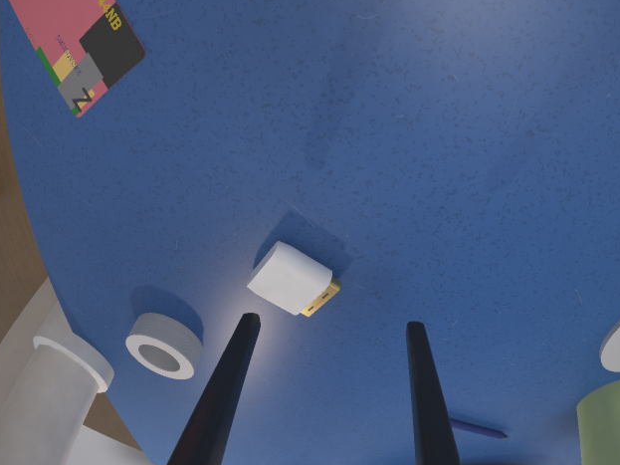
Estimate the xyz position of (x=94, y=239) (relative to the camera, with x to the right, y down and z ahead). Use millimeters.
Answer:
(-130, 4, 196)

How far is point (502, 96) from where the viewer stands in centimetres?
11.2

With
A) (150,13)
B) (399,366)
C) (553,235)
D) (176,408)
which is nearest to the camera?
(150,13)

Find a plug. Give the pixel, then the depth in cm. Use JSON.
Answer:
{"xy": [293, 280], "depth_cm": 16.8}

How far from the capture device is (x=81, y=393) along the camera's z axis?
0.268 m

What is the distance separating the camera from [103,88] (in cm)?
13.5

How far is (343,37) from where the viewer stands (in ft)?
0.365

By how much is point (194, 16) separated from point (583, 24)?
0.450ft

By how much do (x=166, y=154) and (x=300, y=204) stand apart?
0.063 m

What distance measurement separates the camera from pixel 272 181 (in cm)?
15.2

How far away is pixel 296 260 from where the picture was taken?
0.164 m

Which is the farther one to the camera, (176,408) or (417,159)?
(176,408)

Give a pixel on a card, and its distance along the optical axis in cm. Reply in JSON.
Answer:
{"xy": [80, 43], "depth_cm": 12.3}

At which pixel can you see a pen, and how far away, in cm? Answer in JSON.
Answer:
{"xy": [477, 429], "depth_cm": 25.9}

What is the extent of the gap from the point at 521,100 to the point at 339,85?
0.066 m

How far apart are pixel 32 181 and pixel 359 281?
0.199 m

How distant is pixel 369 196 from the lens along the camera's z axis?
14.8cm

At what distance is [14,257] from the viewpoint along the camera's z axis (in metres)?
1.569

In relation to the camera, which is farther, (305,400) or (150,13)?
(305,400)

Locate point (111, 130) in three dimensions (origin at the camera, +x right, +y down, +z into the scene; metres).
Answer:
(-0.091, -0.046, 0.149)
